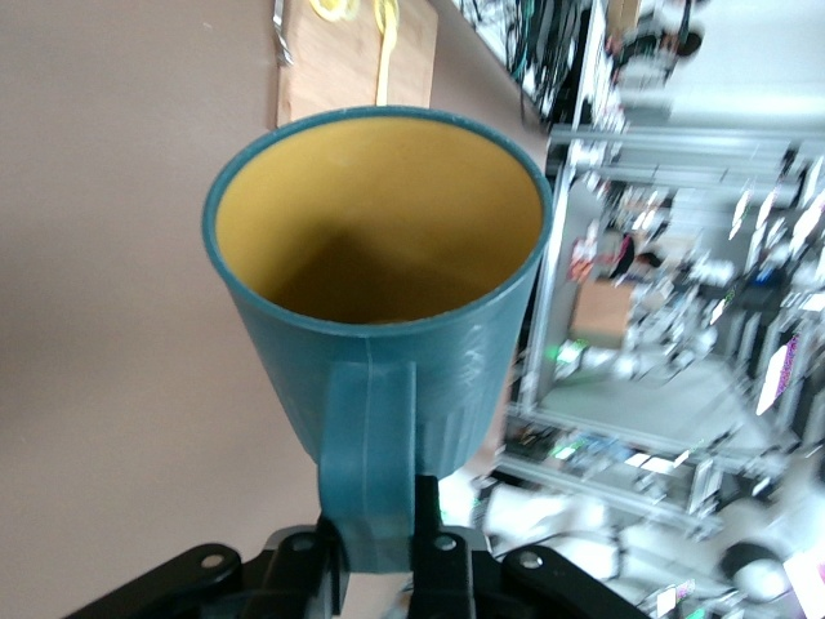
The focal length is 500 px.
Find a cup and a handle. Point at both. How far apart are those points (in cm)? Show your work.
Cup: at (377, 235), depth ~ 16.7 cm
Handle: at (368, 444), depth ~ 9.9 cm
Gap across the image ~ 5.2 cm
Depth gap = 16.7 - 9.9 = 6.8 cm
Distance = sqrt(gap across the image**2 + depth gap**2) = sqrt(5.2**2 + 6.8**2) = 8.6 cm
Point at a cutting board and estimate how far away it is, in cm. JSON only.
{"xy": [333, 74], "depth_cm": 55.9}
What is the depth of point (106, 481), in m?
0.41
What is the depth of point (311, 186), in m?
0.15
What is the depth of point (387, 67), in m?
0.64
